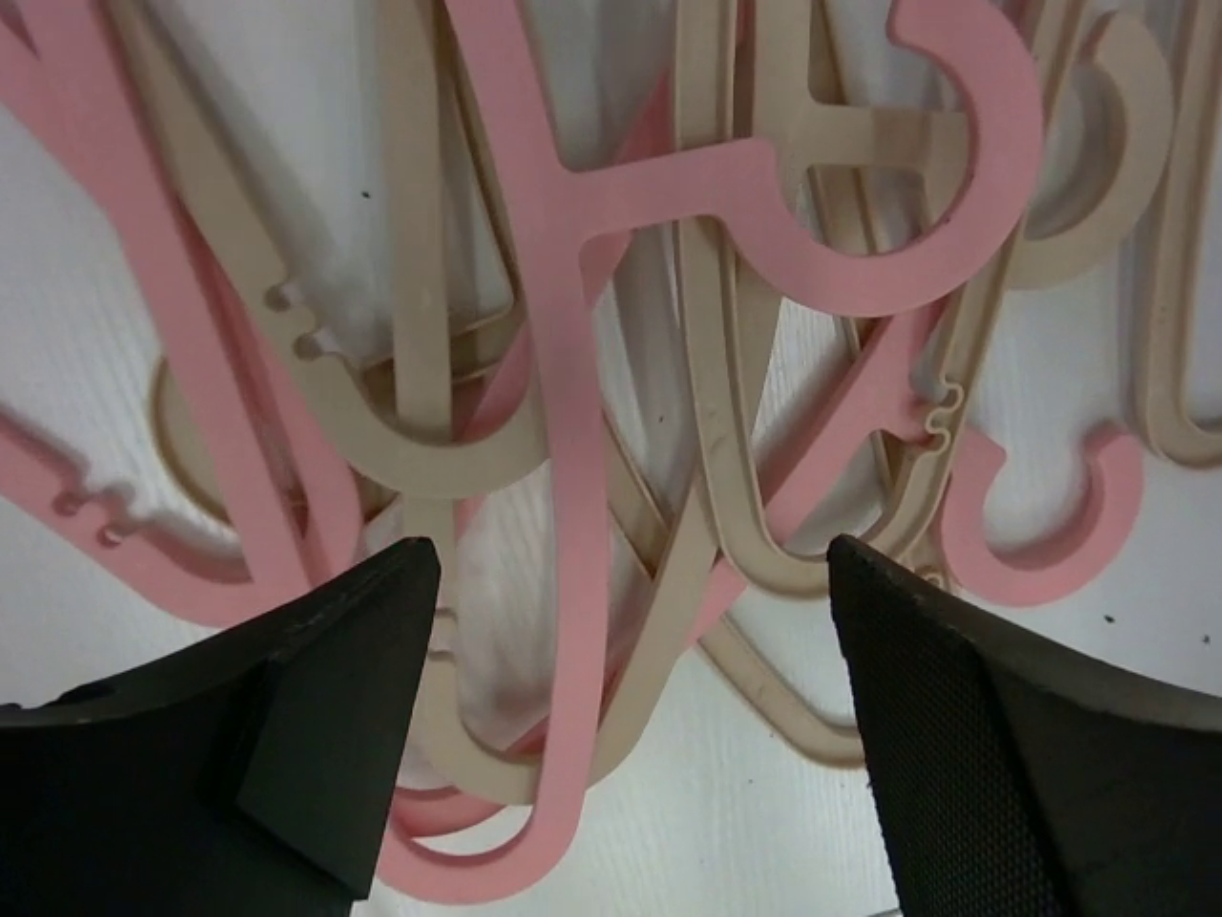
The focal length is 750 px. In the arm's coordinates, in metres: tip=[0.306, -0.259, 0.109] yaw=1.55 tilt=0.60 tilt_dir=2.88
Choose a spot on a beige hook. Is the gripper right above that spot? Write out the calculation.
Beige hook: at (1173, 434)
Going straight down, the gripper lands at: (592, 466)
Error right in the image: about 0.212 m
Error up in the image: about -0.009 m, ignoring height (the point only appears above the landing spot because of the viewpoint)
Image right, in the arm's axes = (cos(yaw), sin(yaw)) = (cos(1.55), sin(1.55)) = (0.021, 1.000)
Image up, in the arm's axes = (-sin(yaw), cos(yaw)) = (-1.000, 0.021)
Move = error right * image right + error up * image up = 0.212 * (0.021, 1.000) + (-0.009) * (-1.000, 0.021) = (0.013, 0.212) m
Target = tip + move = (0.306, -0.259) + (0.013, 0.212) = (0.319, -0.047) m
Length of the move = sqrt(0.013^2 + 0.212^2) = 0.212 m
Lined up (within 0.02 m)? 0.212 >= 0.02, so no
